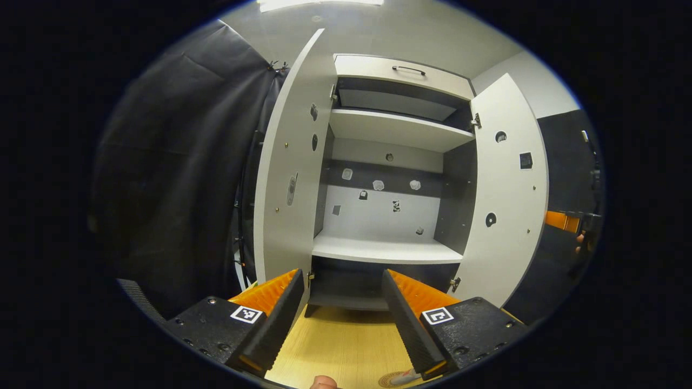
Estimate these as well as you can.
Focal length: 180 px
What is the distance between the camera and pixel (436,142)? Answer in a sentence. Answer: The depth of pixel (436,142) is 54.7 cm.
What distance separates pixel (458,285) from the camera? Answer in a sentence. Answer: Pixel (458,285) lies at roughly 35.4 cm from the camera.
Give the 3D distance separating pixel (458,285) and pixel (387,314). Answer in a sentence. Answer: A string stretched from pixel (458,285) to pixel (387,314) would measure 31.3 cm.
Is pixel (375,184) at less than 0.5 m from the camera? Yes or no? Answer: No.
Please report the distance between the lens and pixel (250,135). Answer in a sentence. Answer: Pixel (250,135) sits 67.9 cm from the camera.
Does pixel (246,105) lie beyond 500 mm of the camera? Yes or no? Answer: Yes.
